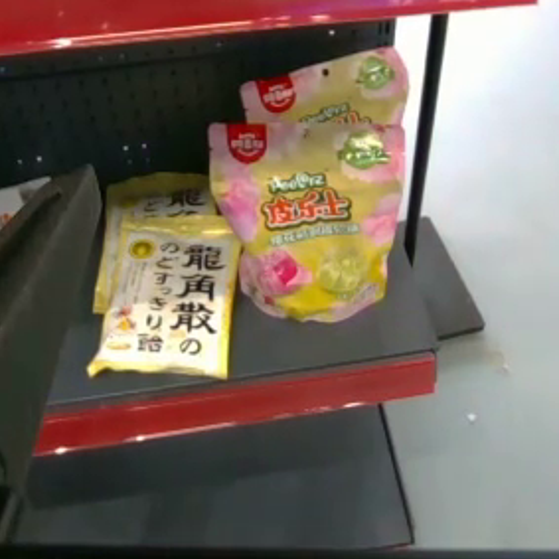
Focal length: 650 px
I'm wondering whether the yellow bag at x=164, y=301 is less wide than 160 mm. (Y/N) Y.
In the actual world, the pink bag at x=307, y=222 is how far from the yellow bag at x=164, y=301? In millimeters, please. 172
Can you tell how far the pink bag at x=307, y=222 is from the camera? In millimeters, please. 595
